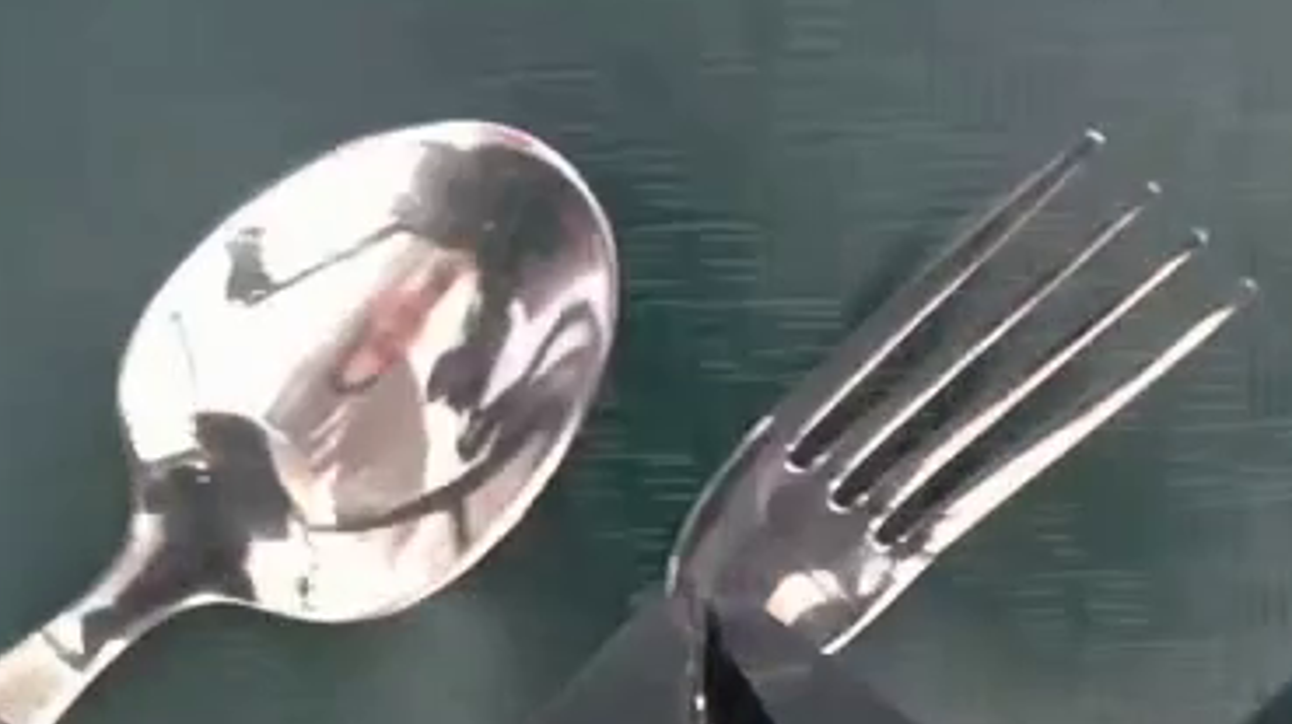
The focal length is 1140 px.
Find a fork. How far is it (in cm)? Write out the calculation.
Pixel: (845, 491)
Opposite edges: (865, 320), (1011, 494)
Apparent span = sqrt((1011 - 865)^2 + (494 - 320)^2) = 227 px
Actual span ≈ 2.6 cm
Depth = focal length * actual span / apparent span = 1140 * 2.6 / 227 = 13.1 cm
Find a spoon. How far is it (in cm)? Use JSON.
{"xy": [362, 365], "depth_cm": 12.4}
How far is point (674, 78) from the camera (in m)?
0.125
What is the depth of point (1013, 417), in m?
0.127
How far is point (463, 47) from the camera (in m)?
0.125
